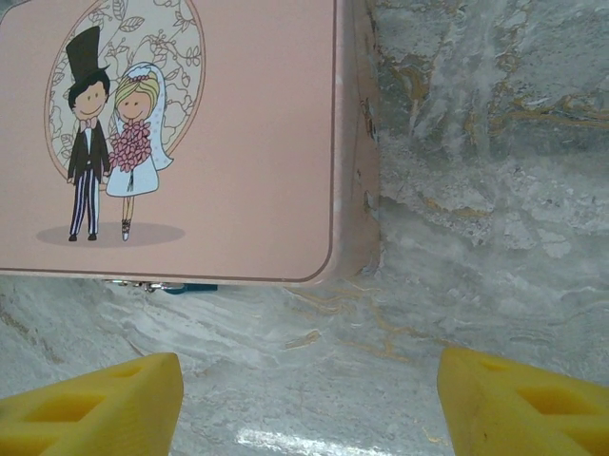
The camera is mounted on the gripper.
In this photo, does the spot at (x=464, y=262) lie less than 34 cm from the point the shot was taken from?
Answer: yes
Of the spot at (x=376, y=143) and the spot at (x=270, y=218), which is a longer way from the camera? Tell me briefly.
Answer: The spot at (x=376, y=143).
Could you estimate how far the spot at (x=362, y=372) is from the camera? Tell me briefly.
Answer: Somewhere near 21.4 cm.
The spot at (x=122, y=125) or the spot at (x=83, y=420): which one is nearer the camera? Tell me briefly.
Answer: The spot at (x=83, y=420), I think.
